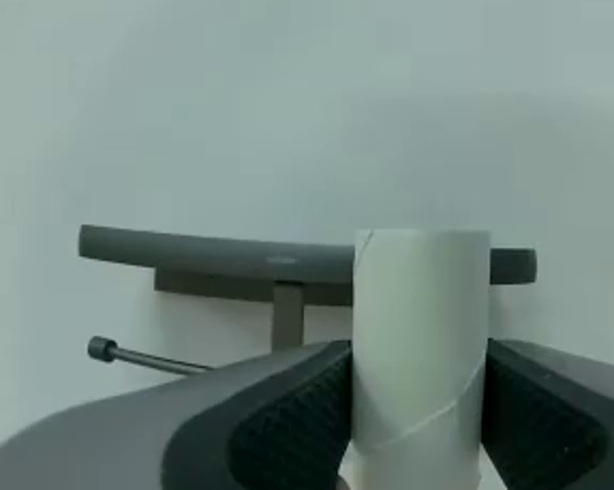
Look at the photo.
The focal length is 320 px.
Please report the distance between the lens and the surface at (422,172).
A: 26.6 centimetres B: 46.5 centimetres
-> A
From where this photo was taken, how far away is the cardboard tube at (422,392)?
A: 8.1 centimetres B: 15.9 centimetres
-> A
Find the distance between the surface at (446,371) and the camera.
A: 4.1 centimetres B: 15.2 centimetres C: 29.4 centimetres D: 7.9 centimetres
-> D
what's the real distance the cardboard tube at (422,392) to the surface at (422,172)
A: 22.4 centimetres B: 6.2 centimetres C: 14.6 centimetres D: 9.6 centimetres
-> A
